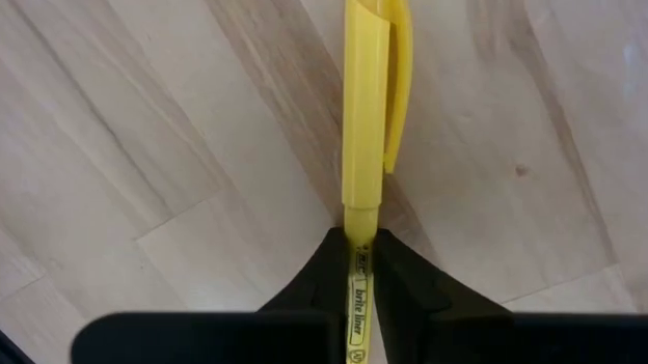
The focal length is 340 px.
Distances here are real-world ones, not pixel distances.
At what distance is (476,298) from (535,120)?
0.05 meters

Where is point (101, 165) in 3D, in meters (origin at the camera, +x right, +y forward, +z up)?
(-0.070, 0.105, 0.005)

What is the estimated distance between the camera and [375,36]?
0.08m

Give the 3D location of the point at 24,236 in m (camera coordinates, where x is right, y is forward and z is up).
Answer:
(-0.107, 0.119, -0.020)

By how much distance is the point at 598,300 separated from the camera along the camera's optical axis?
10.1cm

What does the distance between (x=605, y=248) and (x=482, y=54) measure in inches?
2.66

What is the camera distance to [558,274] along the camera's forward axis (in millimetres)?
100

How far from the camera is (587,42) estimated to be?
0.08 metres

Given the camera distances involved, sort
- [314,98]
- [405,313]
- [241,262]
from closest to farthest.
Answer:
[405,313]
[314,98]
[241,262]

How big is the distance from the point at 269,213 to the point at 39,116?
76mm

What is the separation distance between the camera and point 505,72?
0.08 metres

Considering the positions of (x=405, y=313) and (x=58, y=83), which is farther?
(x=58, y=83)

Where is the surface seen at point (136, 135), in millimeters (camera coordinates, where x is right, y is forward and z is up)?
(-56, 100, 14)

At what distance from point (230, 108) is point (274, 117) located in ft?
0.04

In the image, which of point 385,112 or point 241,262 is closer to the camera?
point 385,112

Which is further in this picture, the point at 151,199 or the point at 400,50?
the point at 151,199

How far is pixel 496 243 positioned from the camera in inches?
3.89

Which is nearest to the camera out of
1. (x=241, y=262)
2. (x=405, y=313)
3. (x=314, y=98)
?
(x=405, y=313)

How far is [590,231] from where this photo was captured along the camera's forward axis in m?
0.09

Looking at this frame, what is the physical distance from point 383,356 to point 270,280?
0.05 meters

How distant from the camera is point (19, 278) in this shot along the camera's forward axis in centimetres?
12.6

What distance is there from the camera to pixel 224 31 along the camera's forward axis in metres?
0.09

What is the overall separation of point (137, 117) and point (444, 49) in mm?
87
